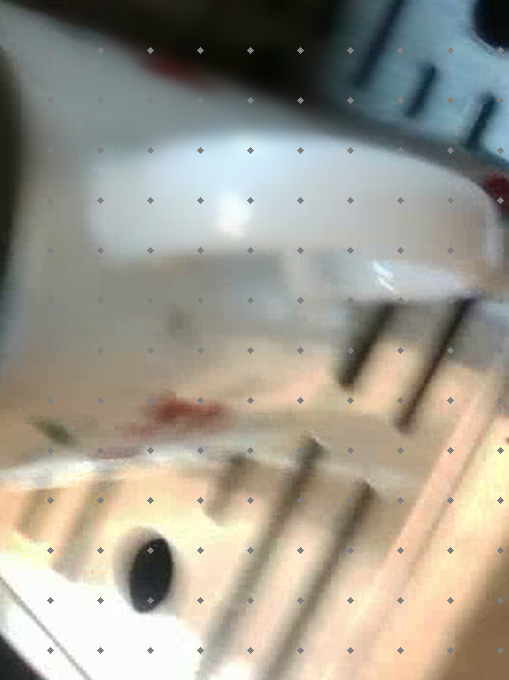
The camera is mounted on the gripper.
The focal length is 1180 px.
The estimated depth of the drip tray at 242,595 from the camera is 10.6 inches.
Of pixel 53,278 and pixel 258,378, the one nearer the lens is pixel 53,278.
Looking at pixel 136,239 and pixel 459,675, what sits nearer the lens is pixel 136,239.
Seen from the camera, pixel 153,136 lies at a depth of 7.7 inches.
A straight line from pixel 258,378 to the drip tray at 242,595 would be 2.5 inches long.
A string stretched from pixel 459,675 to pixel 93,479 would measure 3.9 inches.
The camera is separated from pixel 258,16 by 10.9 inches.
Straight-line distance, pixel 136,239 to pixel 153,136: 1.1 inches.
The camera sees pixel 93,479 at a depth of 11.7 inches.
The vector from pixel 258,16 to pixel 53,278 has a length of 4.9 inches.
